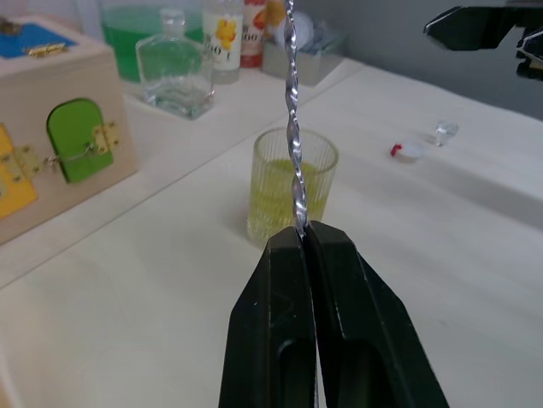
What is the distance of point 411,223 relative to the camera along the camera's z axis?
1.195ft

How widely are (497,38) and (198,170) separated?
0.306 m

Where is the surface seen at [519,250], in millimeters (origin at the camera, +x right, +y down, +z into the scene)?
(258, 48, 348)

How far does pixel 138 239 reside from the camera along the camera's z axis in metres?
0.314

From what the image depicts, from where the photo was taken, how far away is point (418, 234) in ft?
1.157

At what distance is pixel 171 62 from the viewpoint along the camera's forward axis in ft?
1.407

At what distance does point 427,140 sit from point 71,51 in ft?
1.498

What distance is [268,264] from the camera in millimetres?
73

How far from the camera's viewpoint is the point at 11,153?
0.259 m

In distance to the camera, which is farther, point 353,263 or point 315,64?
point 315,64

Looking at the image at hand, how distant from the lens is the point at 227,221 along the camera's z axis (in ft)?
1.118

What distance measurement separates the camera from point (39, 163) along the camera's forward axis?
279mm

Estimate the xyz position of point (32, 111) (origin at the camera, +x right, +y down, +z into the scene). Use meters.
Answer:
(-0.185, -0.071, 0.260)

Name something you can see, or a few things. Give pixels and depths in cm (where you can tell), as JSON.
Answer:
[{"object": "small red-and-white cap", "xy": [408, 151], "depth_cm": 45.2}, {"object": "clear stopper", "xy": [442, 131]}, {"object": "glass", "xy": [292, 184]}]

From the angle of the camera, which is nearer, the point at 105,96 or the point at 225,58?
the point at 105,96

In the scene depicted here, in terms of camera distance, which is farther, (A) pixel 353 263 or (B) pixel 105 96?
(B) pixel 105 96

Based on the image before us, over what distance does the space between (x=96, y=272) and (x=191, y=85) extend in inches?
10.35

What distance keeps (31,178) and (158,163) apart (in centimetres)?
14.2
